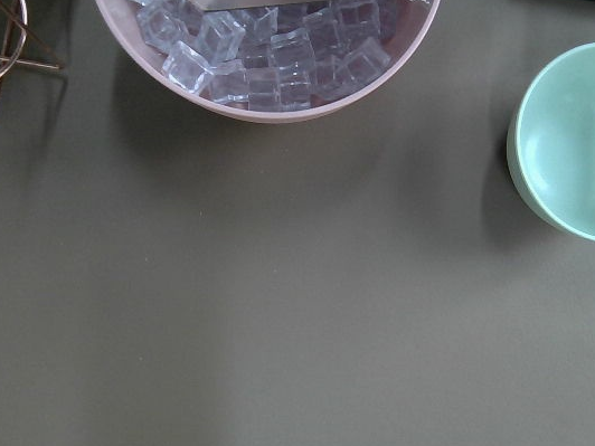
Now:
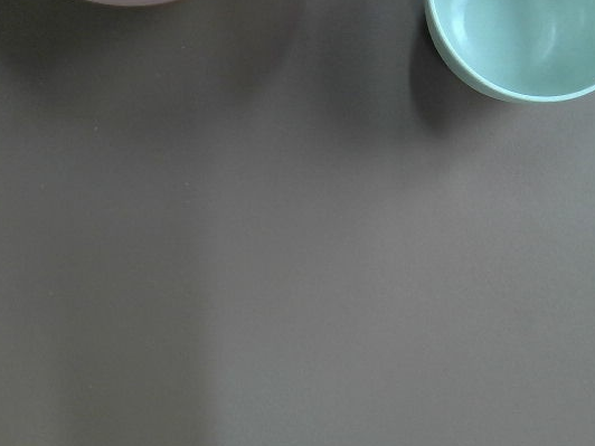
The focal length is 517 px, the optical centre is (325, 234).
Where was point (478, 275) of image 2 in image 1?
[526, 382]
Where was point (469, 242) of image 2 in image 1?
[521, 350]
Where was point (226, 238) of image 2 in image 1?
[304, 324]
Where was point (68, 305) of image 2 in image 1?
[155, 371]
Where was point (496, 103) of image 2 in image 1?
[555, 230]
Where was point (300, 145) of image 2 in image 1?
[379, 247]
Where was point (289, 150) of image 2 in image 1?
[368, 250]
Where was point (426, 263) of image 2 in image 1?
[481, 366]
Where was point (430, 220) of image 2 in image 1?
[487, 327]
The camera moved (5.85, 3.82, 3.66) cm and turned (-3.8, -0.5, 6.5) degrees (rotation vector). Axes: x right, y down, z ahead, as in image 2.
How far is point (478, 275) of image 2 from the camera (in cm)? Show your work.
Match in image 1: (526, 382)
Lens distortion: small
With the camera's turn undone = (526, 382) rotated by (3.8, 0.5, -6.5) degrees = (542, 323)
Parallax in x = 542 - 478 = 64 px
Pixels from centre = 542 - 325 = 217 px
Depth = (focal length * move right - pixels from centre * move ahead) / parallax = (517 * 5.85 - 217 * 3.66) / 64 = (3024.45 - 794.22) / 64 = 2230.23 / 64 = 34.8 cm
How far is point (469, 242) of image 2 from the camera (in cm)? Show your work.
Match in image 1: (521, 350)
Lens distortion: small
With the camera's turn undone = (521, 350) rotated by (3.8, 0.5, -6.5) degrees = (534, 292)
Parallax in x = 534 - 469 = 65 px
Pixels from centre = 534 - 325 = 209 px
Depth = (focal length * move right - pixels from centre * move ahead) / parallax = (517 * 5.85 - 209 * 3.66) / 65 = (3024.45 - 764.94) / 65 = 2259.51 / 65 = 34.8 cm
